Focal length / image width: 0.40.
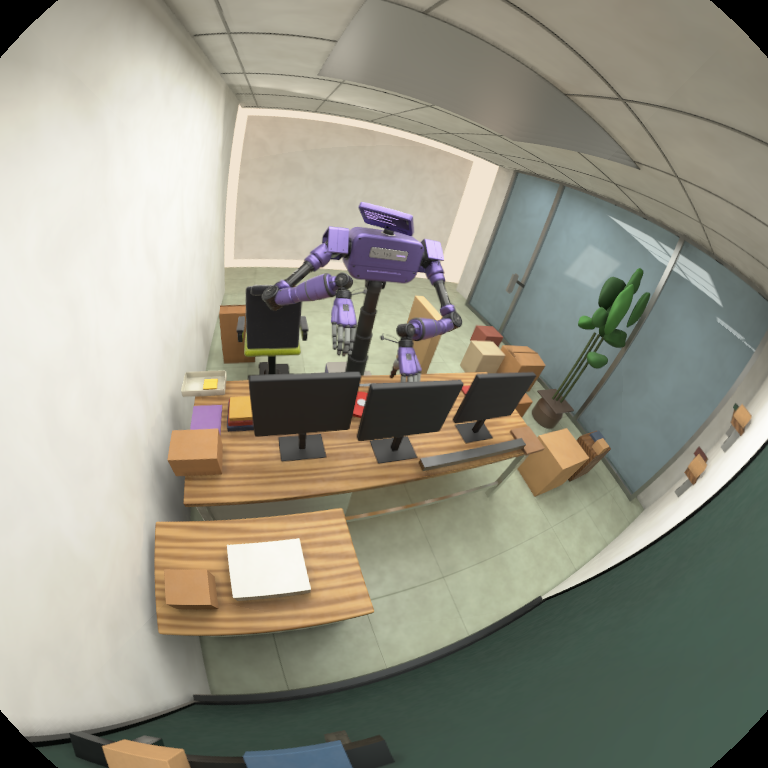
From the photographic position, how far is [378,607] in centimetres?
157.0

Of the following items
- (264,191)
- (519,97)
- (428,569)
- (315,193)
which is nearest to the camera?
(519,97)

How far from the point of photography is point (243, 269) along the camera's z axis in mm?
4839

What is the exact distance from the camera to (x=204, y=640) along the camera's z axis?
110.3cm

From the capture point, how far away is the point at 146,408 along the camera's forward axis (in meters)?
1.193

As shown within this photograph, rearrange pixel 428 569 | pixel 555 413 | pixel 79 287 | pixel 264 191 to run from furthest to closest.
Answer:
pixel 264 191 > pixel 555 413 > pixel 428 569 > pixel 79 287

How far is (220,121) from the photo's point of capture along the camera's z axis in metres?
1.830

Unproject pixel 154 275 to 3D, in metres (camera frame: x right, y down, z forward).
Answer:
(-1.238, -0.586, 1.238)

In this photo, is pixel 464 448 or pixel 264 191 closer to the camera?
pixel 464 448

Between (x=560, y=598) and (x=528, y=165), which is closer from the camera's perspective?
(x=560, y=598)

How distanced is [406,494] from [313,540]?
1253mm

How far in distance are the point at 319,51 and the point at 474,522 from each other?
3540 mm

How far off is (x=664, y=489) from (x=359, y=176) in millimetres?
6903

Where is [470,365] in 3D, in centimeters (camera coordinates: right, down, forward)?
(109.0, -23.3, 371.8)

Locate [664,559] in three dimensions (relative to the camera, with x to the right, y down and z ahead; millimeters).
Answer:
(904, 566, 557)

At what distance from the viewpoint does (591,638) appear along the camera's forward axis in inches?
16.70

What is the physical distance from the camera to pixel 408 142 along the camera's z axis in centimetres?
456.4

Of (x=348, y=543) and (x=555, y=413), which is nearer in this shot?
(x=348, y=543)

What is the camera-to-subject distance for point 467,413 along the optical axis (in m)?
1.703

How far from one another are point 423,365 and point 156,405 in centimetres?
248.2

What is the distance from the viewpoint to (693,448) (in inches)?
80.83

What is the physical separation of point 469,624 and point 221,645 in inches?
62.54

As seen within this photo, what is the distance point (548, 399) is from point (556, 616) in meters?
2.811
